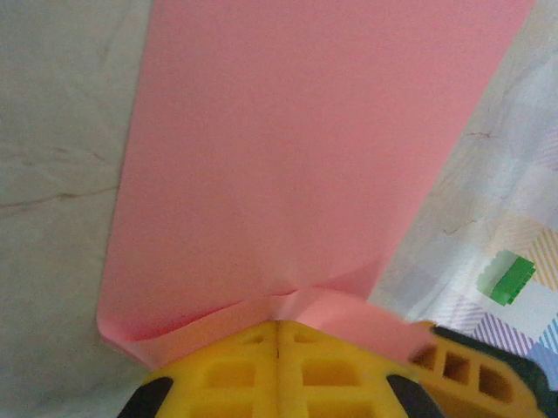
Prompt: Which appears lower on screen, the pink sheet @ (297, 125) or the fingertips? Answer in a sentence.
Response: The fingertips are lower in the picture.

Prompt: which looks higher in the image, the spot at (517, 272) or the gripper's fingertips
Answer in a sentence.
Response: In the image, the spot at (517, 272) appears higher than the gripper's fingertips.

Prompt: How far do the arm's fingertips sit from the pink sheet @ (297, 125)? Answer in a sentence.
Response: From the fingertips, the distance to the pink sheet @ (297, 125) comes to 2.3 in.

